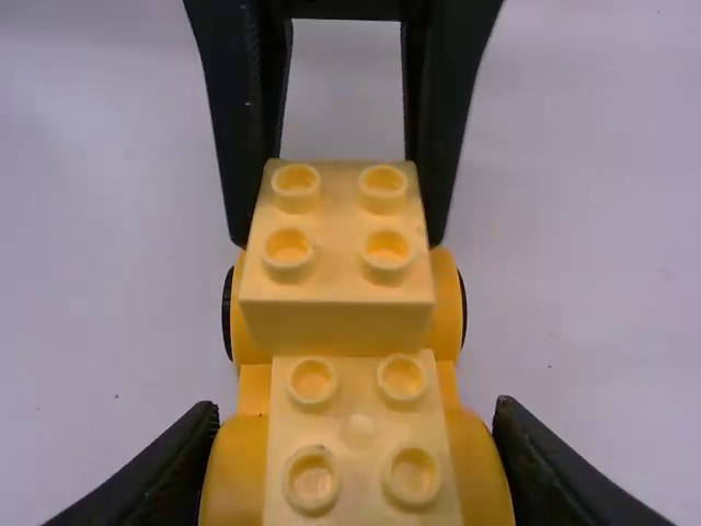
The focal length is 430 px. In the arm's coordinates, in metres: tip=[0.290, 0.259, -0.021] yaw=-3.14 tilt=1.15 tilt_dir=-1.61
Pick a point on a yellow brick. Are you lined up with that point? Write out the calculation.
Yellow brick: at (337, 318)
Going straight down, the gripper lands at: (354, 425)
Offset right in the picture ≈ -0.005 m
Offset up in the picture ≈ 0.007 m
Picture right, in the arm's axes = (cos(yaw), sin(yaw)) = (cos(-3.14), sin(-3.14)) = (-1.000, -0.002)
Picture up, in the arm's axes = (-sin(yaw), cos(yaw)) = (0.002, -1.000)
Move = offset right × picture right + offset up × picture up = -0.005 × (-1.000, -0.002) + 0.007 × (0.002, -1.000) = (0.005, -0.007) m
New position = tip + move = (0.290, 0.259) + (0.005, -0.007) = (0.295, 0.252) m
Distance to move = √(0.005² + (-0.007)²) = 0.009 m
Lined up (within 0.02 m)? 0.009 < 0.02, so yes
